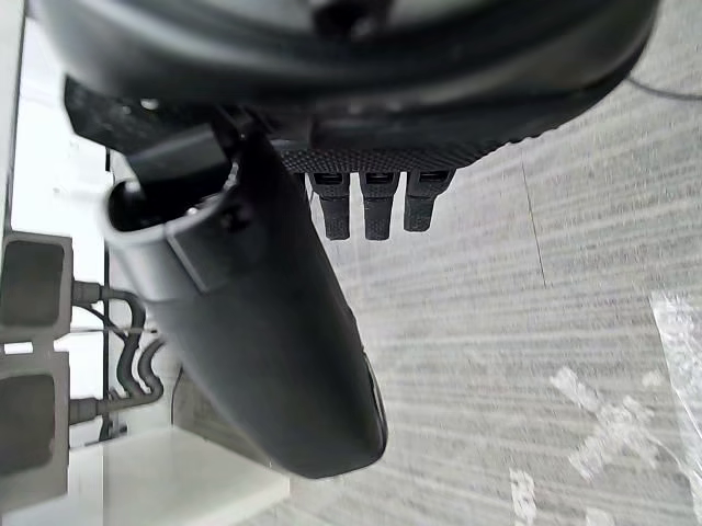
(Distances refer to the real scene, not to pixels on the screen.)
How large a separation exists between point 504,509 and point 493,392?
0.706 ft

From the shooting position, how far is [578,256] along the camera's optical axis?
555 millimetres

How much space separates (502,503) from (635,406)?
308 millimetres

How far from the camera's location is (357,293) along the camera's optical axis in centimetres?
90.8

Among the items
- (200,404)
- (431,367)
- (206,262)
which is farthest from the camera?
(200,404)

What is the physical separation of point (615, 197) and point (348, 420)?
2.056ft

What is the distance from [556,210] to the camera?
577mm

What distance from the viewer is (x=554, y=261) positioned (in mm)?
580

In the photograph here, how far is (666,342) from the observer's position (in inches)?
18.83

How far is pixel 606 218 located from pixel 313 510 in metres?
1.097

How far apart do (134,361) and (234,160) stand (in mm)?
1276

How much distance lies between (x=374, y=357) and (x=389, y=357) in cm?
5.0

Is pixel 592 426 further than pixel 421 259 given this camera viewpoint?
No

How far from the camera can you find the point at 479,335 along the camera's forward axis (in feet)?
2.198

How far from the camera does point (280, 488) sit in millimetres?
1065

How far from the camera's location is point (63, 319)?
34.03 inches

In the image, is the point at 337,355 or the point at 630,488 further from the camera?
the point at 630,488

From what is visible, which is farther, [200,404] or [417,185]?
[200,404]

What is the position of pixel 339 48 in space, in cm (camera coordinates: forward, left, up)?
(3.9, 0.2, 2.6)

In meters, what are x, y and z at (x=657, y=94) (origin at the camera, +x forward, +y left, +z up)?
(0.482, -0.449, 0.262)

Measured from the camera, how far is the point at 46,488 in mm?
773

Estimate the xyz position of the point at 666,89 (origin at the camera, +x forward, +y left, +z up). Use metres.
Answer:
(0.474, -0.456, 0.267)

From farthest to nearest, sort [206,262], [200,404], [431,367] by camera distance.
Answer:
[200,404] > [431,367] > [206,262]
